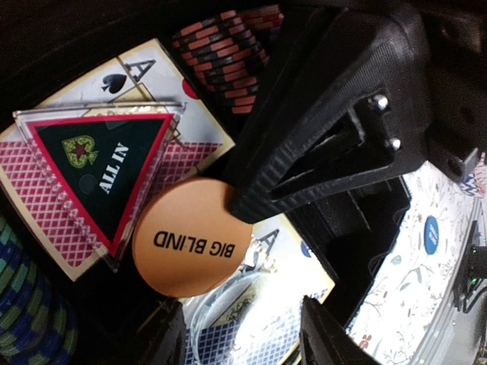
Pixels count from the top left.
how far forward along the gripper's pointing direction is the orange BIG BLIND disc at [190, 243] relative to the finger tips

About 8 mm, forward only.

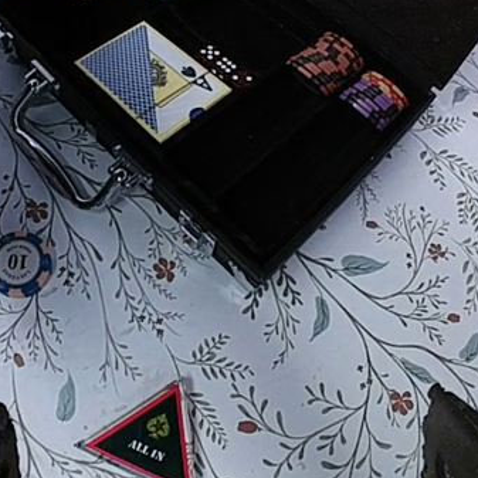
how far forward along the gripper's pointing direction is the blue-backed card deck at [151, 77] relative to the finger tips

About 253 mm, forward only.

